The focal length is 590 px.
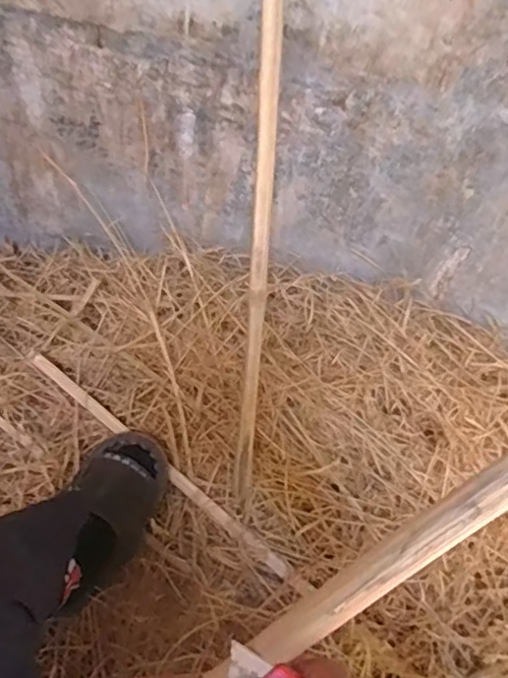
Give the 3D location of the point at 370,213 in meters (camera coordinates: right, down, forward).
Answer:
(0.165, -0.177, 0.866)

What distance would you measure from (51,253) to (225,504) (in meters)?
0.556

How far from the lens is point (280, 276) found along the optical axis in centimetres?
96.5

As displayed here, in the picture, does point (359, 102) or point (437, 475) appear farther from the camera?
point (437, 475)

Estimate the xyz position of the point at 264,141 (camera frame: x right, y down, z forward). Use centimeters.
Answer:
(1.2, -22.9, 71.1)

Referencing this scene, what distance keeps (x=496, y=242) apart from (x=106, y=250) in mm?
620

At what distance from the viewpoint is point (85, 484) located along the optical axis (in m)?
0.849

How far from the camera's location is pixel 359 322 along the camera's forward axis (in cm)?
91.6

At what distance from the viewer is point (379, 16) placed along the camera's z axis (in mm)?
667

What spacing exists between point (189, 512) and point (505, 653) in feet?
1.577

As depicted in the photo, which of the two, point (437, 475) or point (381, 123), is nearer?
point (381, 123)

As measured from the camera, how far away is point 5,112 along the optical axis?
2.963ft

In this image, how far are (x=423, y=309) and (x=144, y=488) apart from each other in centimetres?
50.0

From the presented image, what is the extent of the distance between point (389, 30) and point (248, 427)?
0.513 metres

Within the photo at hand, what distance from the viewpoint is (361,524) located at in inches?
34.66

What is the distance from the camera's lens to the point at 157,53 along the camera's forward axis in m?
0.767

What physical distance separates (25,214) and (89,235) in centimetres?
12.7

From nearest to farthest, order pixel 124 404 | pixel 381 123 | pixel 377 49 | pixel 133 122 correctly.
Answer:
pixel 377 49 → pixel 381 123 → pixel 133 122 → pixel 124 404

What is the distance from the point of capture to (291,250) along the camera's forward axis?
95.4 centimetres

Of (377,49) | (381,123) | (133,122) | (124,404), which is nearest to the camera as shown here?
(377,49)

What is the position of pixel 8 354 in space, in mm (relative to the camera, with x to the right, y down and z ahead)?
(-426, 28, 1008)

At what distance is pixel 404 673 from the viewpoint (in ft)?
2.598

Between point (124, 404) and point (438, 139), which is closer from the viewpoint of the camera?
point (438, 139)
